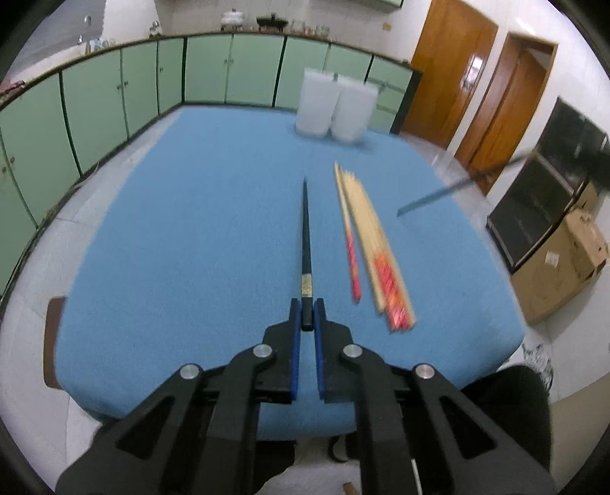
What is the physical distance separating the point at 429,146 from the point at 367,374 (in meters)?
3.026

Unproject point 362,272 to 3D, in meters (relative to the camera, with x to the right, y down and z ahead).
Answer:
(0.056, 0.023, 0.229)

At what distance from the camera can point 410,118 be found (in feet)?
7.442

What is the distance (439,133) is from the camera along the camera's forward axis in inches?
91.81

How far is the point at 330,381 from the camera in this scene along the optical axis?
65mm

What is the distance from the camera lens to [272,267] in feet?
0.694

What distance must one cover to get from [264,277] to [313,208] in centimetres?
11.2

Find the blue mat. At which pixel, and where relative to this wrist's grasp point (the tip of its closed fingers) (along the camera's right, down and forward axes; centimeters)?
[183, 236], offset (-12.2, -4.8, 8.1)

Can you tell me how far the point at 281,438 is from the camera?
0.123 m

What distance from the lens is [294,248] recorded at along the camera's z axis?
9.07 inches

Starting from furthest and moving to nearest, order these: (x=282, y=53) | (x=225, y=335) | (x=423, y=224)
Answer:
1. (x=282, y=53)
2. (x=423, y=224)
3. (x=225, y=335)

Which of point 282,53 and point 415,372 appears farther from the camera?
point 282,53

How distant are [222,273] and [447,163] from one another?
8.830ft

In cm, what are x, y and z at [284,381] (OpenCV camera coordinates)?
(-0.7, 4.1, 6.4)

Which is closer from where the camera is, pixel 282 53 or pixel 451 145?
pixel 282 53

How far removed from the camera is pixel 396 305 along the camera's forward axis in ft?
0.665

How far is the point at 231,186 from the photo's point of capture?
10.75 inches

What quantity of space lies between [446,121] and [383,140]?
8.636ft

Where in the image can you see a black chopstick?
[305, 236]
